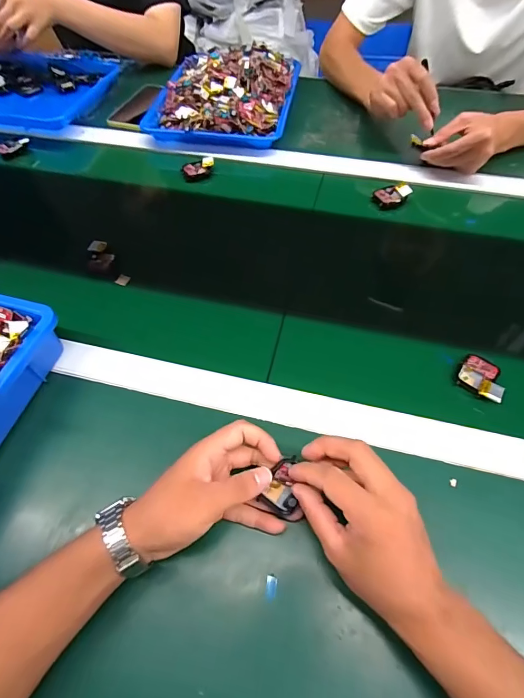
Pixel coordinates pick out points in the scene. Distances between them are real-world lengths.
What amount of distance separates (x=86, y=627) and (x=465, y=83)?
1028 millimetres

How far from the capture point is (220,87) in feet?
2.263

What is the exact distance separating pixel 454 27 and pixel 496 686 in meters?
0.944

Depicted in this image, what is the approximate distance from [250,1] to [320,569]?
1520mm

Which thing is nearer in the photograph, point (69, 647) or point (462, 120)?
point (69, 647)

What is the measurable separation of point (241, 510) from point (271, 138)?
0.576m

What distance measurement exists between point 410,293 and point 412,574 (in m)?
0.891

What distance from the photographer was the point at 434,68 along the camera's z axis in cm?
77.4

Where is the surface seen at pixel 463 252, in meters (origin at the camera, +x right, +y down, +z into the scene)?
(0.603, -0.288, 1.156)

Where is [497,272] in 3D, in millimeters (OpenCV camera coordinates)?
(666, -217, 1091)

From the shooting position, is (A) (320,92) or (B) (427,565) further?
(A) (320,92)

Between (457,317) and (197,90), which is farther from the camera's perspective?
(457,317)

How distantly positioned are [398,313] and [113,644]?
0.879m

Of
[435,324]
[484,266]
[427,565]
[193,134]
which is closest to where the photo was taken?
[427,565]

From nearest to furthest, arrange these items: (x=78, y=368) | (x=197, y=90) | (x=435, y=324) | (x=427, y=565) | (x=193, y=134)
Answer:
(x=427, y=565) → (x=78, y=368) → (x=193, y=134) → (x=197, y=90) → (x=435, y=324)

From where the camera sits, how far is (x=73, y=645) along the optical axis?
292 millimetres

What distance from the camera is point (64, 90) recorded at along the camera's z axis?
73.2cm

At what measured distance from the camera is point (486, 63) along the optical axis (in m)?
0.728

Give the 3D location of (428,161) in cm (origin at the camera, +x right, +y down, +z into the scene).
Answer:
(25.2, -28.4, 58.3)

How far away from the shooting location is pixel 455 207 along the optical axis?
0.636m

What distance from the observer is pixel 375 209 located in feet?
1.904

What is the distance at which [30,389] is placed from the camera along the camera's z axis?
15.81 inches

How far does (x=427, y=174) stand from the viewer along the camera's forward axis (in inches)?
23.36
